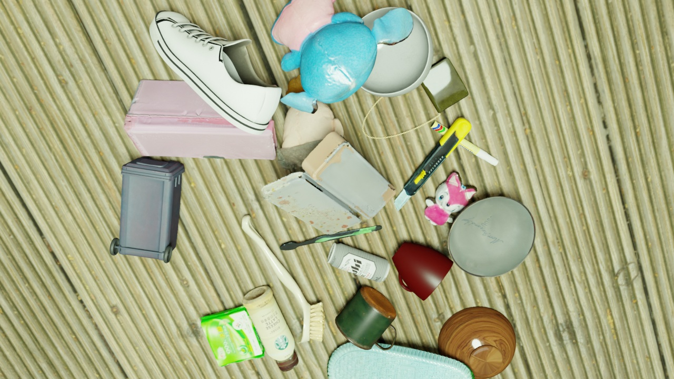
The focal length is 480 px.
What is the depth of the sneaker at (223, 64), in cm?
71.1
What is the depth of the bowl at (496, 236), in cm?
84.4
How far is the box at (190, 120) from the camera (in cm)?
80.1
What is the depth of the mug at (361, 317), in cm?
87.3
